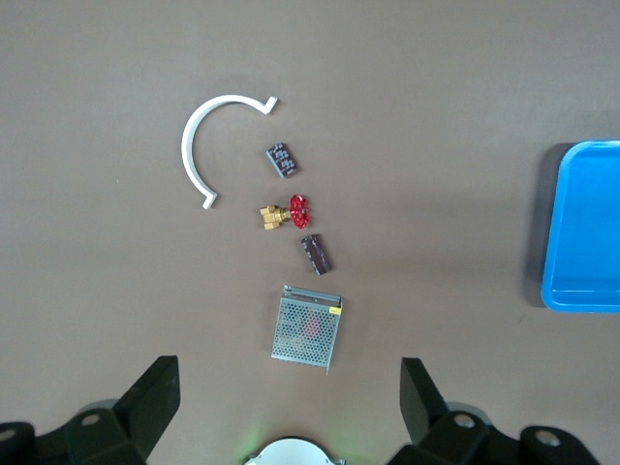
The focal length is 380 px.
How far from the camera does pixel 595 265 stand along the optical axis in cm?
59.9

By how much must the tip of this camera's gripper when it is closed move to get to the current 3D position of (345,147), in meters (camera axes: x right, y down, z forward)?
(0.060, -0.199, 0.413)

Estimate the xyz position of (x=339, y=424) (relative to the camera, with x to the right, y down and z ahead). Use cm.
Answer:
(4.9, 34.8, 69.2)

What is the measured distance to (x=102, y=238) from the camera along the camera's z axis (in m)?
0.63

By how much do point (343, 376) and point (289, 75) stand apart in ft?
1.67

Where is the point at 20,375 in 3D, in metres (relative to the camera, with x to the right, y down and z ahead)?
(-0.547, 0.260, 0.697)

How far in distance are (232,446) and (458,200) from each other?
0.61 meters

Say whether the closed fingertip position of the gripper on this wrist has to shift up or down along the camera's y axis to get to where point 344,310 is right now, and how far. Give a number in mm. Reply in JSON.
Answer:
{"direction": "down", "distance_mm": 63}

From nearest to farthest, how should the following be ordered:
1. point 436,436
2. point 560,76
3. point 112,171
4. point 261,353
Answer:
point 436,436 < point 560,76 < point 112,171 < point 261,353

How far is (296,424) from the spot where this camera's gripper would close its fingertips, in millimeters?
606

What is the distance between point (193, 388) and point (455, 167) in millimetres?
598

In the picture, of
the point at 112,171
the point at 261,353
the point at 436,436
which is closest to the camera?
the point at 436,436

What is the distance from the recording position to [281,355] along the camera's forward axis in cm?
63.0

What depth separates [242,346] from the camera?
665 mm

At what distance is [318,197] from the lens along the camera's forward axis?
1.959ft

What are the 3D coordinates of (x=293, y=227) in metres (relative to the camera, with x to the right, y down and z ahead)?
(-0.033, -0.015, 0.611)

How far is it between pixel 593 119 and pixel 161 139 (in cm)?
65.4

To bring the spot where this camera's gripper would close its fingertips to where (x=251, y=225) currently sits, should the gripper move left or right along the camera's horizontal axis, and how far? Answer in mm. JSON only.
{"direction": "left", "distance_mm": 90}

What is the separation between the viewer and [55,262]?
642mm

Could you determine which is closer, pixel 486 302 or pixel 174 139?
pixel 174 139

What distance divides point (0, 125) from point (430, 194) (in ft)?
2.26

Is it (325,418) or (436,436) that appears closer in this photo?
(436,436)

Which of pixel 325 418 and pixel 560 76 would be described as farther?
pixel 325 418

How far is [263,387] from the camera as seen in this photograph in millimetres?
682

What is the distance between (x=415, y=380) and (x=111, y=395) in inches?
29.42

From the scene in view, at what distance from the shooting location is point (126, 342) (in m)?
0.67

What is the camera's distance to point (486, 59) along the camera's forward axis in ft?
1.77
